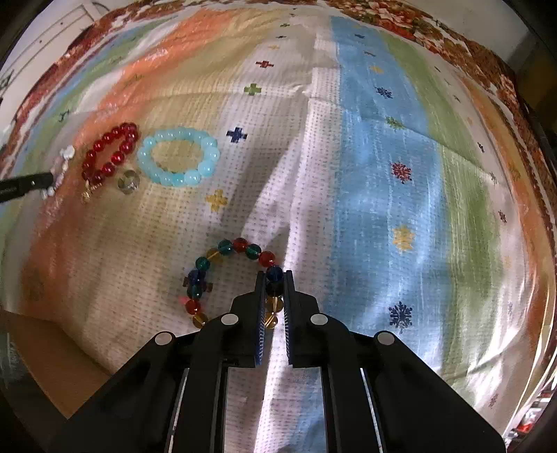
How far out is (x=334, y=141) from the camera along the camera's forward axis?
159 millimetres

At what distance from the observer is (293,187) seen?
146 millimetres

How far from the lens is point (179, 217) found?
136mm

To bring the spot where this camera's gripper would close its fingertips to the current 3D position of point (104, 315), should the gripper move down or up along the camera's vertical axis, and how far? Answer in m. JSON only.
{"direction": "down", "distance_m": 0.027}

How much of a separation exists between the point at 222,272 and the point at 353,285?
0.083 metres

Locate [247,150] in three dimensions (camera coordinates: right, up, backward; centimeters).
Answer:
(-2.3, 5.9, -15.3)

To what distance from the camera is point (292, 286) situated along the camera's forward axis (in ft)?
0.335

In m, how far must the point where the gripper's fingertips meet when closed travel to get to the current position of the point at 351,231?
0.061

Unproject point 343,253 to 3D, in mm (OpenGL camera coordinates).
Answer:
(43, -17, -135)

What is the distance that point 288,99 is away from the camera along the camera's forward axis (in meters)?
0.169

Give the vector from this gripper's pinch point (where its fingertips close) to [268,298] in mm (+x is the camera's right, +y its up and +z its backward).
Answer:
(-6, -3, 13)

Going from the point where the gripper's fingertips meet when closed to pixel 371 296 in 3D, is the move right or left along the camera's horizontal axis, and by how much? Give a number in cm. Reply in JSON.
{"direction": "right", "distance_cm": 6.0}

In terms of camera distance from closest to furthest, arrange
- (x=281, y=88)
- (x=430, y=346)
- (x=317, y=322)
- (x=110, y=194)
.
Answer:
(x=317, y=322)
(x=430, y=346)
(x=110, y=194)
(x=281, y=88)

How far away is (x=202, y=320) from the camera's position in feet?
0.376

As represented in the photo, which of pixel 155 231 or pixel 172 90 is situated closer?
pixel 155 231

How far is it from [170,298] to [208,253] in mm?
39

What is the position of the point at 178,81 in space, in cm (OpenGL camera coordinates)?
(-11.2, 16.6, -18.2)

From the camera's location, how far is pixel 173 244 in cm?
13.1

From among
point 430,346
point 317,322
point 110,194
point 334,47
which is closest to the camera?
point 317,322

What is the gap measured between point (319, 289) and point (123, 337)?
139 millimetres

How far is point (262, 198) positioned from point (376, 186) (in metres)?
0.087

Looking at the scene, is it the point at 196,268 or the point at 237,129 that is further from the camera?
the point at 237,129

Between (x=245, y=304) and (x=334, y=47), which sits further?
(x=334, y=47)

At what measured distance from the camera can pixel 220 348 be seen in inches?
2.44

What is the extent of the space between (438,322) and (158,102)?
32.9cm

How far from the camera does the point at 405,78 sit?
214 millimetres

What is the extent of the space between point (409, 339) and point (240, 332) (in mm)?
122
